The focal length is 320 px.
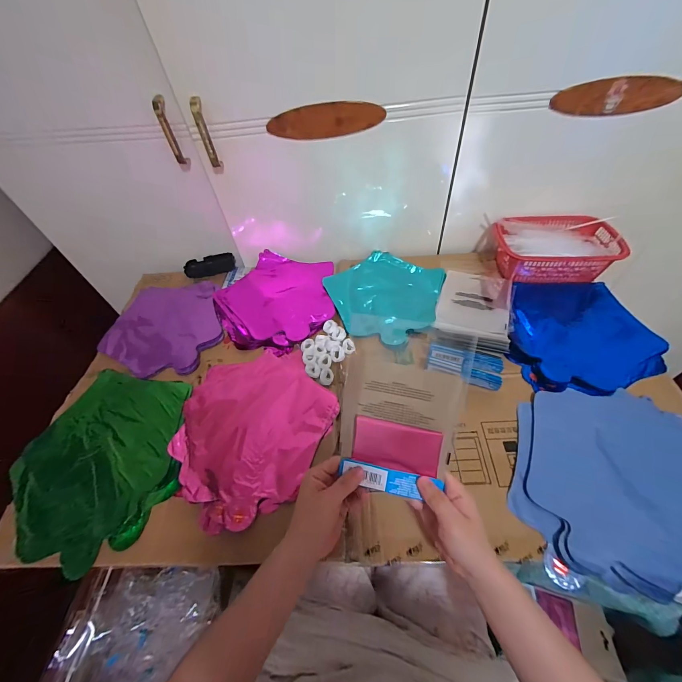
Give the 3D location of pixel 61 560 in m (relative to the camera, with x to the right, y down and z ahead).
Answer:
(-0.358, 0.282, 0.411)

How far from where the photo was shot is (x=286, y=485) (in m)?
0.44

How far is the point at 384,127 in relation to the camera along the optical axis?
574 mm

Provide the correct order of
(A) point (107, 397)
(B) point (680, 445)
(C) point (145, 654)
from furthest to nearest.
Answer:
1. (C) point (145, 654)
2. (A) point (107, 397)
3. (B) point (680, 445)

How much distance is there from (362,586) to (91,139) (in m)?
1.25

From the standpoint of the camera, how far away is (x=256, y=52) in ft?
1.78

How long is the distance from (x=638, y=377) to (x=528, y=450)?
0.24m

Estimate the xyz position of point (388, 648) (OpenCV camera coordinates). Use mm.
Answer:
(65, 427, 446)

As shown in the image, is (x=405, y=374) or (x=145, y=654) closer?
(x=405, y=374)

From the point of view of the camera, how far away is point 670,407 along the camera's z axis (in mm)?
501

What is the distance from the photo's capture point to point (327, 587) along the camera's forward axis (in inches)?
18.57

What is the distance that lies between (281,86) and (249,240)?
0.945ft

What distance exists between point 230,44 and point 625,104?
25.16 inches

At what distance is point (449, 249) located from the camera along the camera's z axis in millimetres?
762

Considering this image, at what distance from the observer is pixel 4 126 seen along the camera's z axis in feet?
2.33

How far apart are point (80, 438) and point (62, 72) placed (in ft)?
3.10

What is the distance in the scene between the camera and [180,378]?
0.56 meters

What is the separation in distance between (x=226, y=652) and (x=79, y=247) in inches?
40.06

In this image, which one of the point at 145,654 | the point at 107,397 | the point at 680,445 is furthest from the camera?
the point at 145,654

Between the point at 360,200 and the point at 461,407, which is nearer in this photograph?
the point at 461,407

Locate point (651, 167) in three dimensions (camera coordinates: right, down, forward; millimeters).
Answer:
(630, -353, 653)

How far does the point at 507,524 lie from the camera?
16.07 inches

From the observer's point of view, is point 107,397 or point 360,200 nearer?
point 107,397
